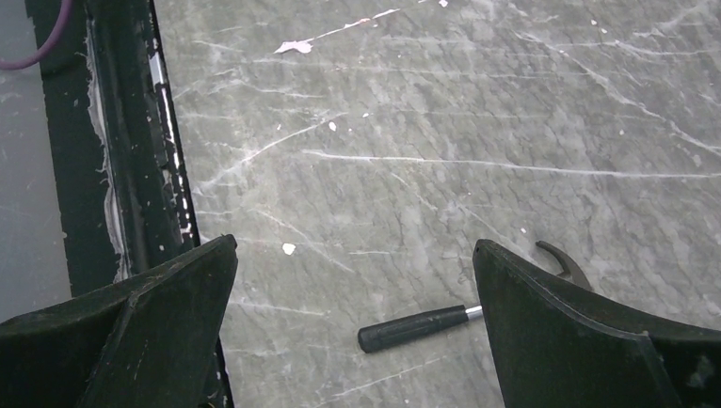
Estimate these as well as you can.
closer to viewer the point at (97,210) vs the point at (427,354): the point at (427,354)
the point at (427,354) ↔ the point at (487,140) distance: 7 inches
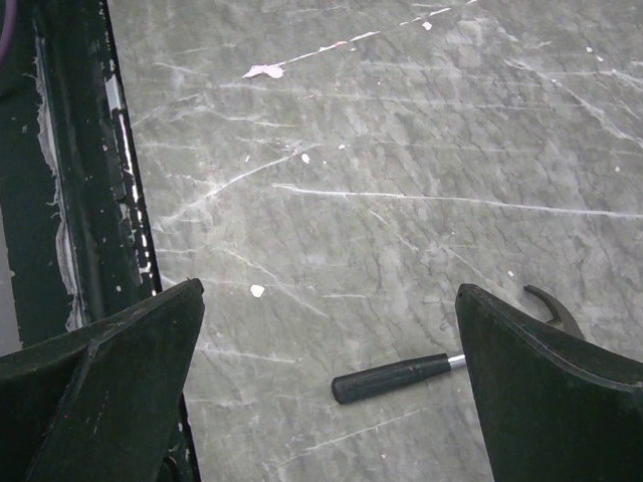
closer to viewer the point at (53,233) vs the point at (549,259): the point at (549,259)
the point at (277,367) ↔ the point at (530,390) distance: 10 inches
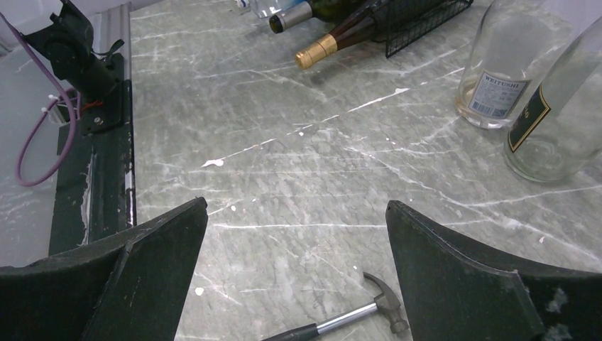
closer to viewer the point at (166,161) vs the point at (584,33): the point at (584,33)
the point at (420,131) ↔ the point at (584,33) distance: 7 inches
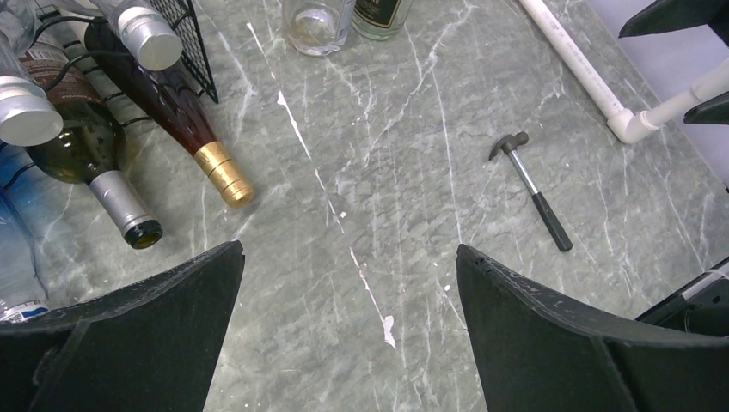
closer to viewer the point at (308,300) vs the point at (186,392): the point at (186,392)
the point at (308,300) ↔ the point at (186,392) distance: 11 inches
